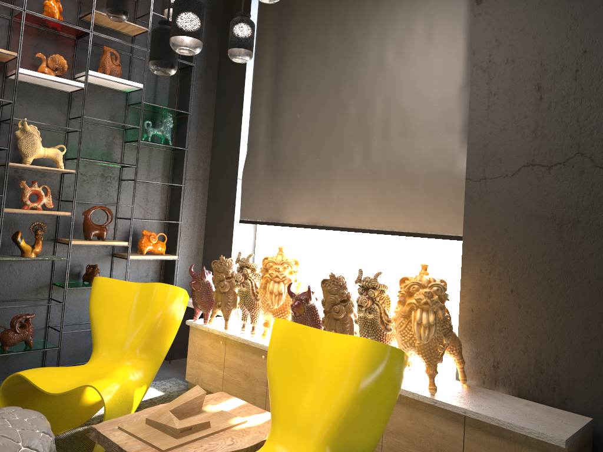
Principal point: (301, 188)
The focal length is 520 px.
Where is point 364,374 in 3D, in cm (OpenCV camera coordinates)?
(25, 74, 208)

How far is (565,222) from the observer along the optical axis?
8.59 ft

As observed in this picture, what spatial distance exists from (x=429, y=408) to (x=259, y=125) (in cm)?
282

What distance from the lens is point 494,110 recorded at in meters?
2.93

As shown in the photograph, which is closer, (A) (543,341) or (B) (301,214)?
(A) (543,341)

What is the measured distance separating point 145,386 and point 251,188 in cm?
193

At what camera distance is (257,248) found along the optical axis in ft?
16.1

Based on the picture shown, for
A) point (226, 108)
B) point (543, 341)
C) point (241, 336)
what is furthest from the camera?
point (226, 108)

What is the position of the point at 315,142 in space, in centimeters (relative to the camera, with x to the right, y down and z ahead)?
(11, -36, 415)

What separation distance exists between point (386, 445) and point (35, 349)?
8.74ft

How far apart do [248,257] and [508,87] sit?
6.46ft

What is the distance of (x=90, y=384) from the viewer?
2695 millimetres

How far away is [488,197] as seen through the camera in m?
2.91

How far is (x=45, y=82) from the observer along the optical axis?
4000mm

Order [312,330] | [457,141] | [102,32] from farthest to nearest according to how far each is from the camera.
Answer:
1. [102,32]
2. [457,141]
3. [312,330]

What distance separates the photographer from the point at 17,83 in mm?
4001

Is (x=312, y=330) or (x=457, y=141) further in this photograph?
(x=457, y=141)

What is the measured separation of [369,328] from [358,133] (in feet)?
5.01

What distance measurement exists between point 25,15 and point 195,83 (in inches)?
60.0

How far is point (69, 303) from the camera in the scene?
4295 mm

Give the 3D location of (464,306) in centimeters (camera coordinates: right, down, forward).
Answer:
(92, 67, 294)

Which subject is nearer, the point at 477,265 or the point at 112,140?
the point at 477,265

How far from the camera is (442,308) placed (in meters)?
2.60
